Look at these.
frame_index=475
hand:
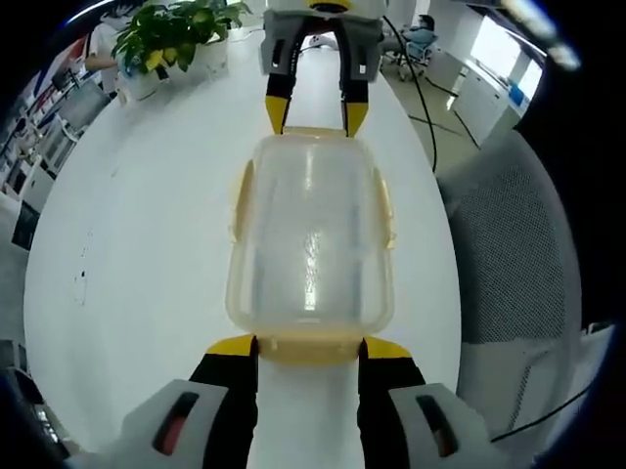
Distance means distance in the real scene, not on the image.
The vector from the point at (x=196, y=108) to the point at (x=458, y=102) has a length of 3255 millimetres.
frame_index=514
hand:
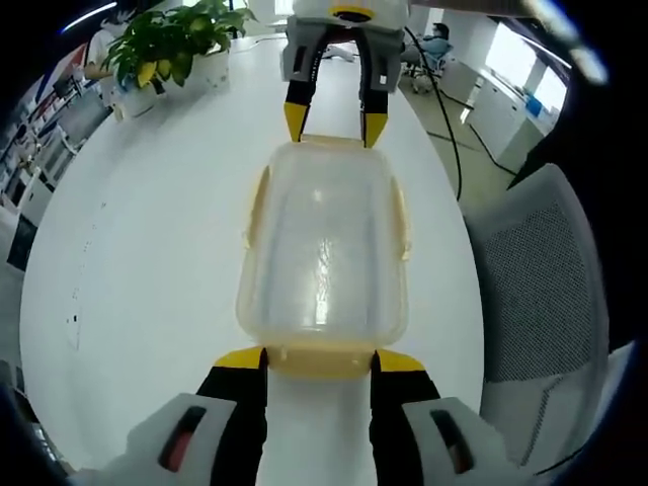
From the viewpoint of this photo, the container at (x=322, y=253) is 191 millimetres away.
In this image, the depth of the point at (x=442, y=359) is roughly 177 millimetres.
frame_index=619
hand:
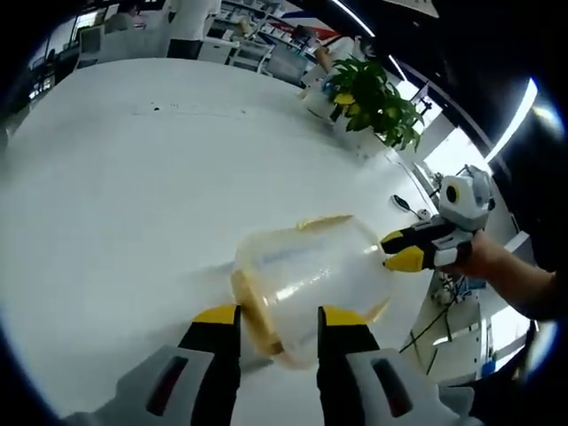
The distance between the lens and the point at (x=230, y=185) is 250 millimetres.
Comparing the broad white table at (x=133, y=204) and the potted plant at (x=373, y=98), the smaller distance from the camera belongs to the broad white table.
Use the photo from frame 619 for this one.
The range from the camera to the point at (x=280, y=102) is 573 millimetres.
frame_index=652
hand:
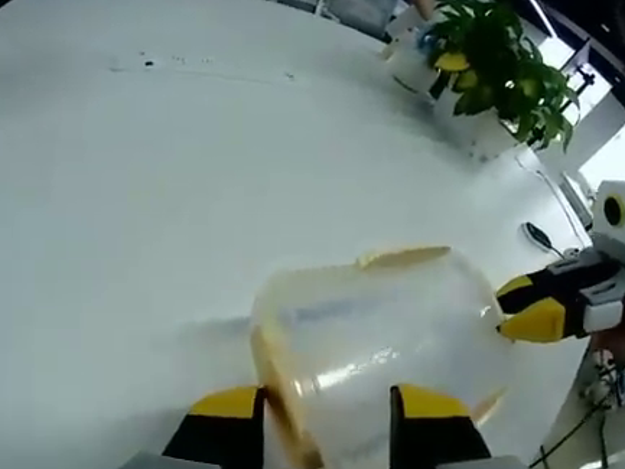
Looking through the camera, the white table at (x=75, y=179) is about 184 millimetres away.
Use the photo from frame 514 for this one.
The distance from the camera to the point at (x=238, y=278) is 203 millimetres.
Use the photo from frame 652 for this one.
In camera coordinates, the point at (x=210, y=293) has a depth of 189 millimetres.
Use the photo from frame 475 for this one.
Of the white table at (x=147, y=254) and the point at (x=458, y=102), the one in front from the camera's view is the white table at (x=147, y=254).
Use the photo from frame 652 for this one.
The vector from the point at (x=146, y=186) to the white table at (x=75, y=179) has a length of 63 millimetres.
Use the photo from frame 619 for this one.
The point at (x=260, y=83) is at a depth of 636 millimetres.
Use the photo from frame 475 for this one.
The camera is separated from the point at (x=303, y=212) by 201 millimetres.
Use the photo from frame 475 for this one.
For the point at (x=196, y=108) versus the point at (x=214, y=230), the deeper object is the point at (x=196, y=108).
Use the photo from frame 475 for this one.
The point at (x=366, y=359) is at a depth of 81 millimetres.
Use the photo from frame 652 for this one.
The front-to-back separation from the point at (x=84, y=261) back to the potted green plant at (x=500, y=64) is 262 millimetres.
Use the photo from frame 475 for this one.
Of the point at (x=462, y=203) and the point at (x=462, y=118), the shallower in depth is the point at (x=462, y=203).
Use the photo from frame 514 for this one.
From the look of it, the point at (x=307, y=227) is 199 millimetres from the camera.
